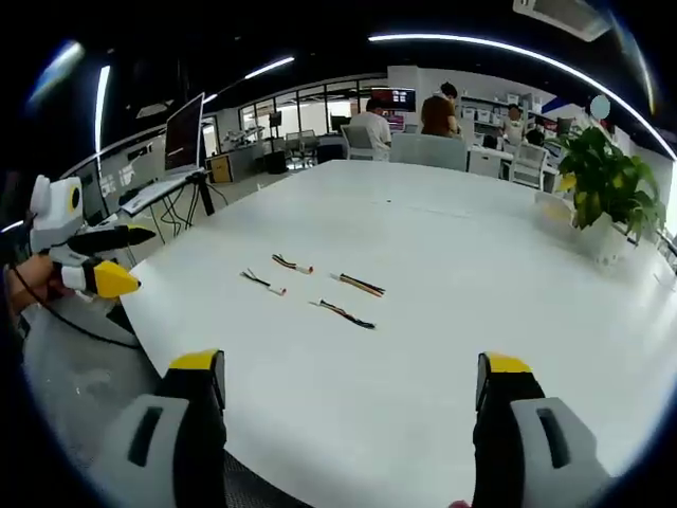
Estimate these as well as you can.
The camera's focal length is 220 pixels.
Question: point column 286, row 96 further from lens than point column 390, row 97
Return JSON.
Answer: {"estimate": true}

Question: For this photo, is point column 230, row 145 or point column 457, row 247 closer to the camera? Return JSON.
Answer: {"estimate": "point column 457, row 247"}

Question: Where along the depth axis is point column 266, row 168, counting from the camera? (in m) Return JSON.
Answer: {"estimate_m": 4.75}

